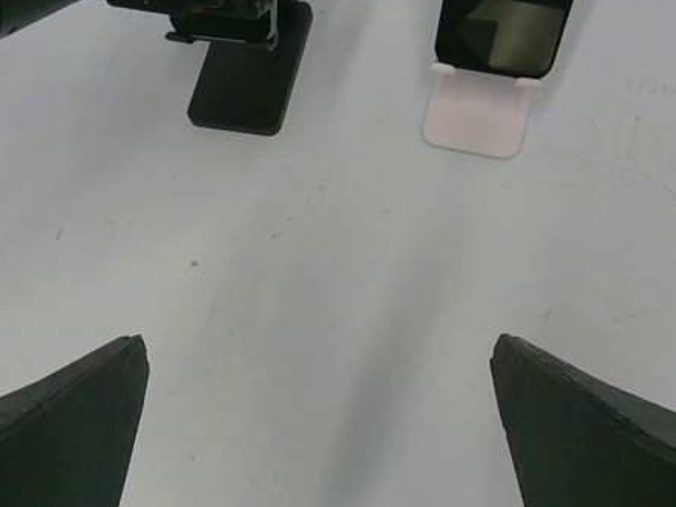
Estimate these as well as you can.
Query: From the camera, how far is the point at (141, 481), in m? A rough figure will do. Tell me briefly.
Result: Depth: 0.35 m.
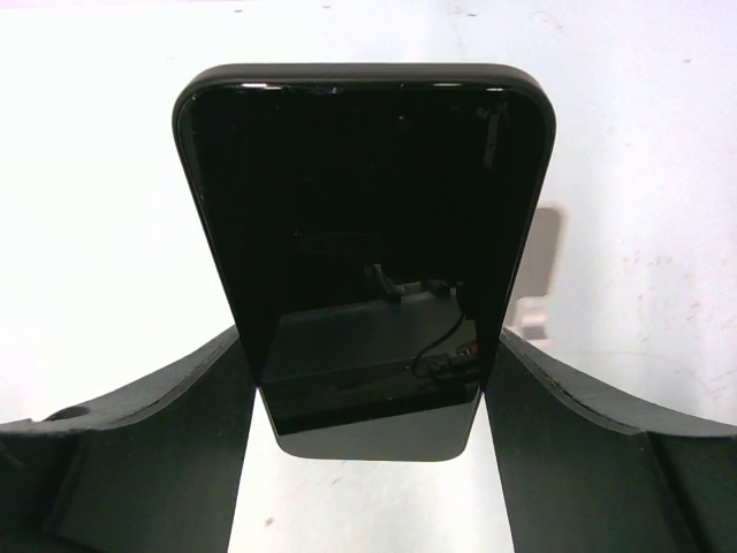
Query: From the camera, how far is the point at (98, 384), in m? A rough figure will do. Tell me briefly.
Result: Depth: 0.37 m.
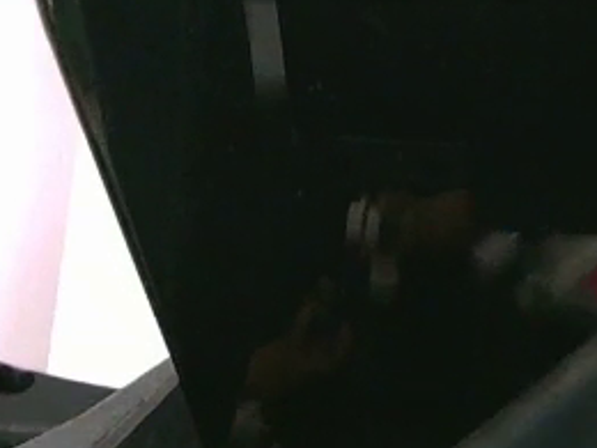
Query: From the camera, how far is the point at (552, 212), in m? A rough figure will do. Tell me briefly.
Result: Depth: 0.09 m.
